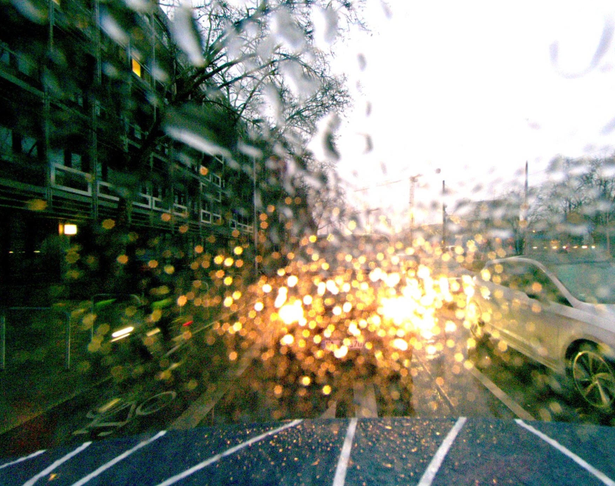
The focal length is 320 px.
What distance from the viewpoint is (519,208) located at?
62435 mm

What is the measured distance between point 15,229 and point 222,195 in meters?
16.4

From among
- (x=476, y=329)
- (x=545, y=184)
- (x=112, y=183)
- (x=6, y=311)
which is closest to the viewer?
(x=476, y=329)

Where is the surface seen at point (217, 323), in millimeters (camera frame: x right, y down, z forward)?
(-2193, 2057, 8526)

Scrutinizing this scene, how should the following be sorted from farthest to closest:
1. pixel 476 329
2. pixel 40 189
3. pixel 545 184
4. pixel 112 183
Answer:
pixel 545 184
pixel 112 183
pixel 40 189
pixel 476 329

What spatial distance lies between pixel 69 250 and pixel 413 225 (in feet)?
126

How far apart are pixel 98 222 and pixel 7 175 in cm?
386

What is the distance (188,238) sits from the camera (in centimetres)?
3058

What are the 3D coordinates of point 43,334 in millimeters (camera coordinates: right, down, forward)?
(-5510, 1986, 7749)

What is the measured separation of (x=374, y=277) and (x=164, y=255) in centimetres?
2456

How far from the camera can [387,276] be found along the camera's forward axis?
17.4ft

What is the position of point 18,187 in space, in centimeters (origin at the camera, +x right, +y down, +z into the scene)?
(-1086, -206, 1437)

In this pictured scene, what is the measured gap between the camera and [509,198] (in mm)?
61828

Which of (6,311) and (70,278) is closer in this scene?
(6,311)

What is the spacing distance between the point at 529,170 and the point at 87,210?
22.9m

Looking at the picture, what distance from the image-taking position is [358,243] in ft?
17.9

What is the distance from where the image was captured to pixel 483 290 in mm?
4954

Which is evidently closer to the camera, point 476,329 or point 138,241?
point 476,329

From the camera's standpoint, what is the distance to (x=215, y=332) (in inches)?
290

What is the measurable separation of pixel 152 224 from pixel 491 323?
74.4 feet

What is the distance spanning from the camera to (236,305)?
1152 cm

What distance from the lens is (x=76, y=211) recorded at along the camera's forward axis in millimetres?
17278

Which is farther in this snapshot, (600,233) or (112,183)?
(600,233)
